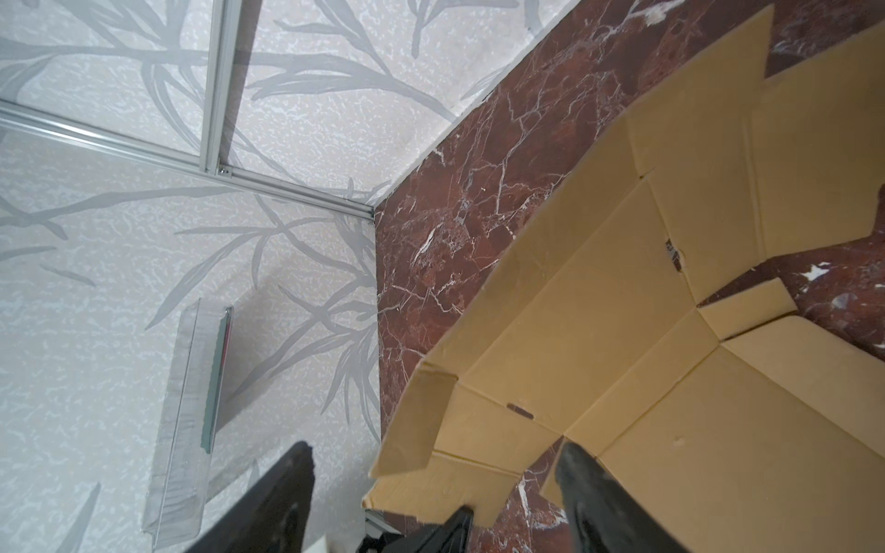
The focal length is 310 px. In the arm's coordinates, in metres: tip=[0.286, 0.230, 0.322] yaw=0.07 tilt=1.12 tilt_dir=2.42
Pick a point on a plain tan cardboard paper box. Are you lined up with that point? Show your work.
Plain tan cardboard paper box: pixel (726, 409)
Going straight down, the gripper lands at: (718, 391)
Gap right in the picture ≈ 0.003 m
Gap up in the picture ≈ -0.013 m
Picture right, in the arm's axes = (cos(yaw), sin(yaw)) = (cos(0.07), sin(0.07)) = (0.998, 0.070)
Picture up, in the arm's axes = (-sin(yaw), cos(yaw)) = (-0.070, 0.998)
Move = gap right * picture right + gap up * picture up = 0.003 * (0.998, 0.070) + (-0.013) * (-0.070, 0.998) = (0.004, -0.013) m
Goal = tip + move = (0.286, 0.230) + (0.004, -0.013) = (0.290, 0.217) m
Distance to move = sqrt(0.004^2 + (-0.013)^2) = 0.014 m
Lined up (within 0.02 m)? 0.014 < 0.02, so yes
